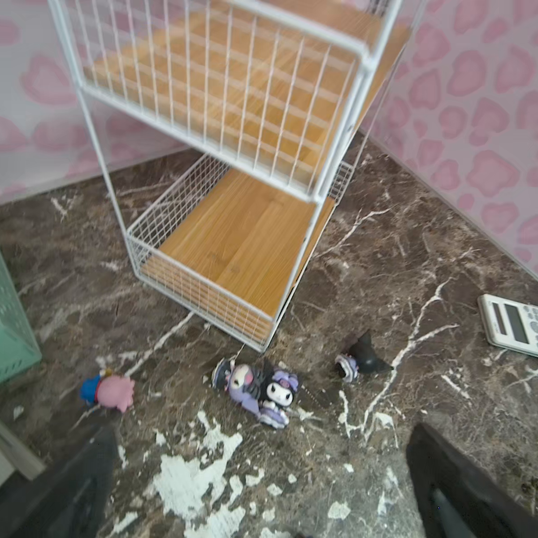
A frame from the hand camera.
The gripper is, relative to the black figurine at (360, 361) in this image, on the left.
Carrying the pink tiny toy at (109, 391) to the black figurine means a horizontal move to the right in the frame.
